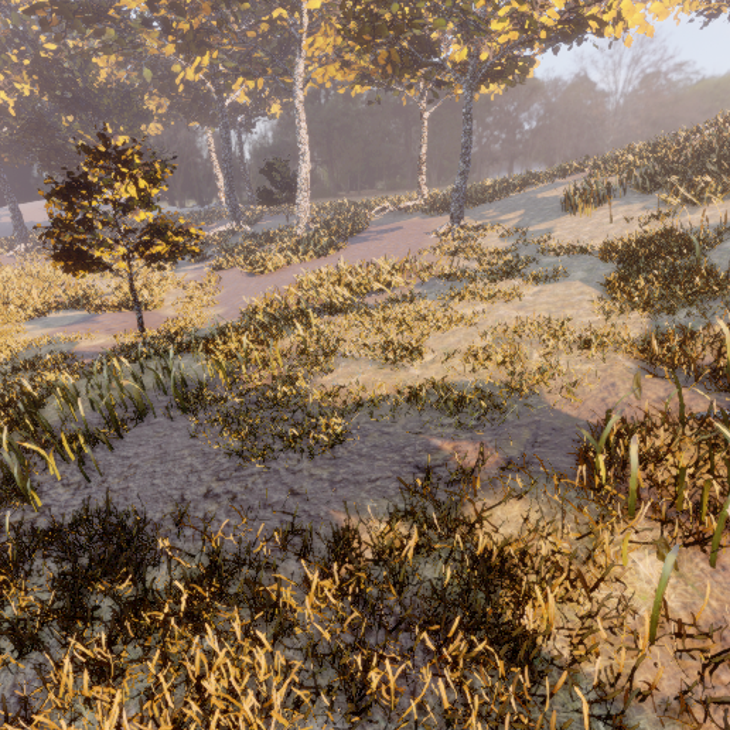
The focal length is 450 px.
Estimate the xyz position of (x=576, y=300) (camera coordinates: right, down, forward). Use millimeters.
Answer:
(5499, -1652, 12030)

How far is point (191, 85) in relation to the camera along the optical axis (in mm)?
55559

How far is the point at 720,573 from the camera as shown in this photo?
4.31m

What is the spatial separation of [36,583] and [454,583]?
5.59m

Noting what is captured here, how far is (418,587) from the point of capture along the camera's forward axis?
4.71m

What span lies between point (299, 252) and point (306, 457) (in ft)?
77.7

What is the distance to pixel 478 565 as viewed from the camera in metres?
4.99

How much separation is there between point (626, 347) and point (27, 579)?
10.4m

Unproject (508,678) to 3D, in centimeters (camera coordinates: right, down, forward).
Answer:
(124, 272, 383)

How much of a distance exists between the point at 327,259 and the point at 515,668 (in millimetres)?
24912

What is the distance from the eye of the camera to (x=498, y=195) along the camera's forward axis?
33.4 meters

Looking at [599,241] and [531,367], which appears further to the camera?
[599,241]

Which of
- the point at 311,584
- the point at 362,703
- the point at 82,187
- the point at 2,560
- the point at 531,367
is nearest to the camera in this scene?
the point at 362,703

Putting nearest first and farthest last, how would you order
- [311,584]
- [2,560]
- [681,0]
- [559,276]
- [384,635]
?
[384,635] → [311,584] → [2,560] → [559,276] → [681,0]

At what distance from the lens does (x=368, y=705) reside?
363 cm

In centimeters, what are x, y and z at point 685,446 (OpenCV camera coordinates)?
(421, 108, 603)

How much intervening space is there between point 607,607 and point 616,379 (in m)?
4.84

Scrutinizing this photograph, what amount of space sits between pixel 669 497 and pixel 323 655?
428 cm

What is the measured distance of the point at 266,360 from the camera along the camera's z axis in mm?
12351

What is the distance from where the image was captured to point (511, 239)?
67.9 ft

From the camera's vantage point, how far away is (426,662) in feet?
13.4

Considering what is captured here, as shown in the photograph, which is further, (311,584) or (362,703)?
(311,584)

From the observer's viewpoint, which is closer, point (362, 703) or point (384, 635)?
point (362, 703)
